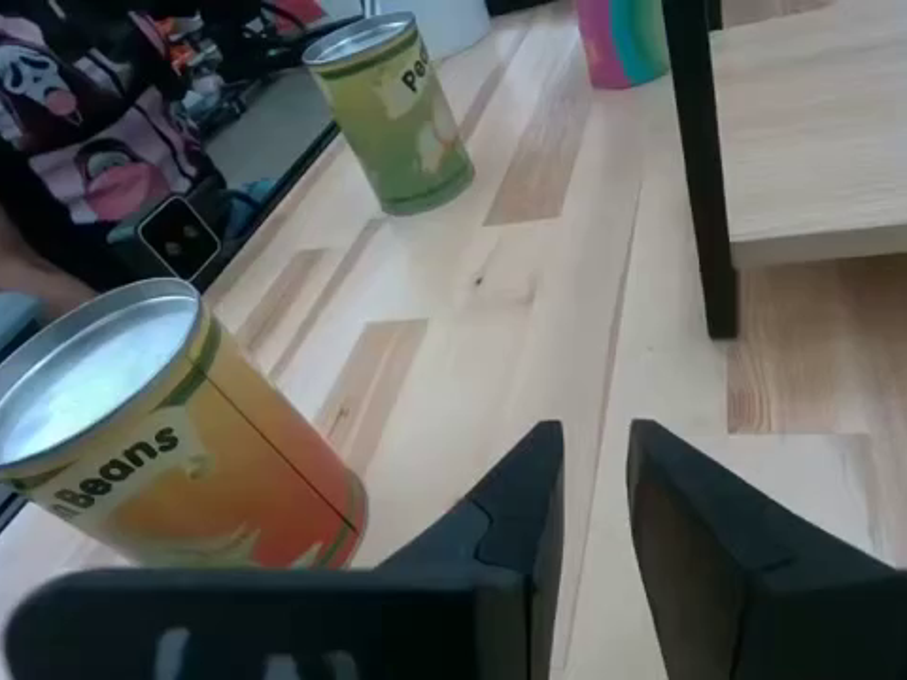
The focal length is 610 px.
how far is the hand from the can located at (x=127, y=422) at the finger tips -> 115 mm.
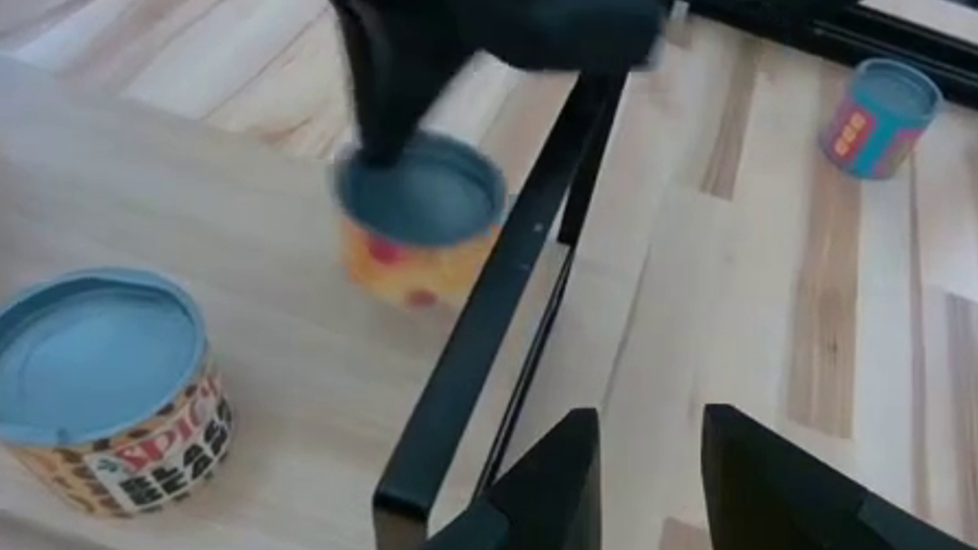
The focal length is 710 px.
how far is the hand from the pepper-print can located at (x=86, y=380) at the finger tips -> 196 mm.
